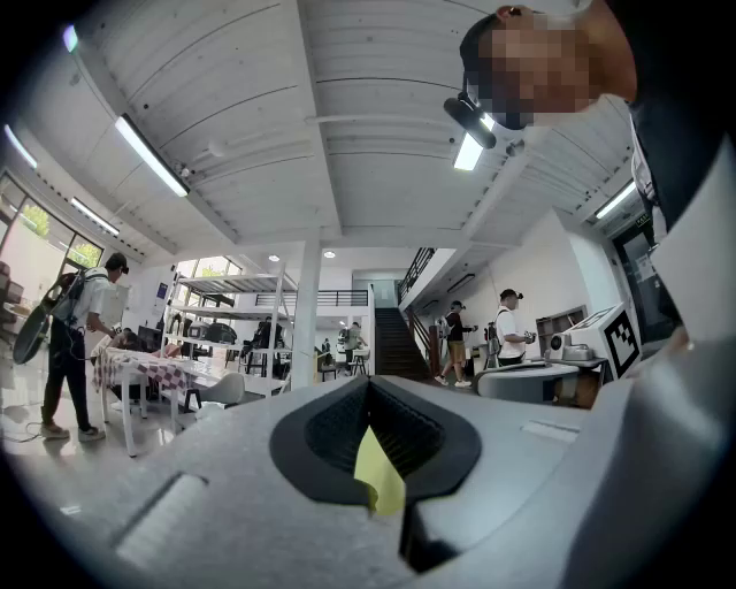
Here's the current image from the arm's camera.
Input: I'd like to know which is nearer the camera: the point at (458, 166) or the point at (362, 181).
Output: the point at (458, 166)
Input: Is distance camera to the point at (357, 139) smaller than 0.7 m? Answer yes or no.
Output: no
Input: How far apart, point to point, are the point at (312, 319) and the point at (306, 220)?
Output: 1.60 m
